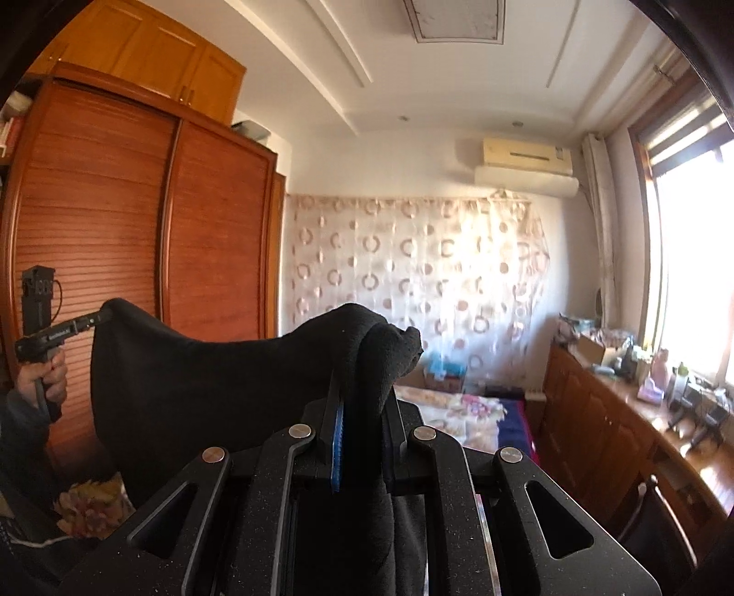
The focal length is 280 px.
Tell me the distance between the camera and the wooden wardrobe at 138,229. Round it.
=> Approximately 82cm.
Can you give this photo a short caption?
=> Gripper holding dark cloth in a bedroom
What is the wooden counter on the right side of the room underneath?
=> The bright window
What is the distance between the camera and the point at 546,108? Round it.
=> 136cm.
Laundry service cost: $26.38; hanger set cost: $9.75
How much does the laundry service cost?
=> $26.38
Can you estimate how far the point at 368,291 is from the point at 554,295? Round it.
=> roughly 156cm
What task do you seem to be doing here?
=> You seem to be holding up a piece of black clothing or cloth with two grippers, perhaps to spread or fold it.
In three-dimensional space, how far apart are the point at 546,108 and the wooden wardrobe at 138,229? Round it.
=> Estimated: 256cm.
